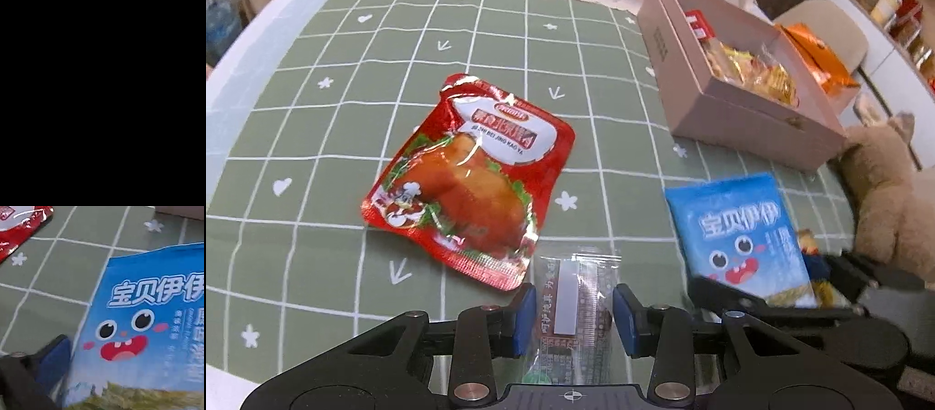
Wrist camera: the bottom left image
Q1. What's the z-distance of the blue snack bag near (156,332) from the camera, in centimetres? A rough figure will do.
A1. Maybe 13 cm.

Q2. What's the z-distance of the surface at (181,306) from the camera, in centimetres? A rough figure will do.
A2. Maybe 13 cm.

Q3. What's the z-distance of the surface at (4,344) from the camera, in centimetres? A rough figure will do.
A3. Maybe 19 cm.

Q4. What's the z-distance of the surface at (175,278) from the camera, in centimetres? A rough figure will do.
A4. Maybe 14 cm.

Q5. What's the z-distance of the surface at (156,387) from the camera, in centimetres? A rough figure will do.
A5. Maybe 11 cm.

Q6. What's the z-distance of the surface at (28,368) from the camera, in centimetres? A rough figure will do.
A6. Maybe 10 cm.

